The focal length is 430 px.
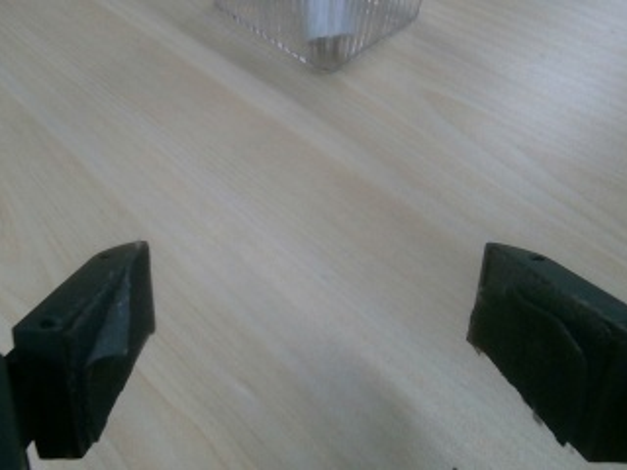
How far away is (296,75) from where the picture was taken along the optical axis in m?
0.224

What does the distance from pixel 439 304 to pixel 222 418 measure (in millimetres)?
87

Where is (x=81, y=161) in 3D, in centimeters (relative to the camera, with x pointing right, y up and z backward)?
(-10.9, 3.4, -19.0)

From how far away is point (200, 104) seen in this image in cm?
21.1

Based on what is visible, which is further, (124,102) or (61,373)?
(124,102)

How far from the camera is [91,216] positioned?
0.572 feet

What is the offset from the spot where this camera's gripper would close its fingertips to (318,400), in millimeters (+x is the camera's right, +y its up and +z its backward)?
(3, -48, -29)

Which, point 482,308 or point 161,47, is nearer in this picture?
point 482,308

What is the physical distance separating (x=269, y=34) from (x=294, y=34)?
21 millimetres

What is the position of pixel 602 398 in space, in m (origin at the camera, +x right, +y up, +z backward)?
(0.045, -0.026, -0.071)

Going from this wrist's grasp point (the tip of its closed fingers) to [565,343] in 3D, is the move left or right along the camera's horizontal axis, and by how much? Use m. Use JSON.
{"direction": "right", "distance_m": 0.044}

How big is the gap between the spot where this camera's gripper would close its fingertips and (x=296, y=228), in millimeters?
64

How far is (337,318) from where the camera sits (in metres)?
0.157

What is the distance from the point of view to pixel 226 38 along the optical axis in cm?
23.9

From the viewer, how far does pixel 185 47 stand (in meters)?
0.234

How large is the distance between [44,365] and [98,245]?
11.8 cm

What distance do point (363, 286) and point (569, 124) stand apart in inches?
5.24

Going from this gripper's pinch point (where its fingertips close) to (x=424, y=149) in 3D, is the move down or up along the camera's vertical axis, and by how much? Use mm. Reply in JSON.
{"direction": "up", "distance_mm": 46}

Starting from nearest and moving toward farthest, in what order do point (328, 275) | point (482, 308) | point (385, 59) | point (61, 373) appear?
point (61, 373) < point (482, 308) < point (328, 275) < point (385, 59)

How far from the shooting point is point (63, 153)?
0.192m

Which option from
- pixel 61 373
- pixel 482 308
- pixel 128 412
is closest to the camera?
pixel 61 373

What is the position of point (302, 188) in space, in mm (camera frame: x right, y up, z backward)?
(-5, 20, -186)

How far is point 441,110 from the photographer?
21.4 cm

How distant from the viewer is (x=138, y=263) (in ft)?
0.281

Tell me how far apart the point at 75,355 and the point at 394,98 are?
194 mm

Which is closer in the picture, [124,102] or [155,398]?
[155,398]

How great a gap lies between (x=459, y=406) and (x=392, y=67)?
16.8 cm
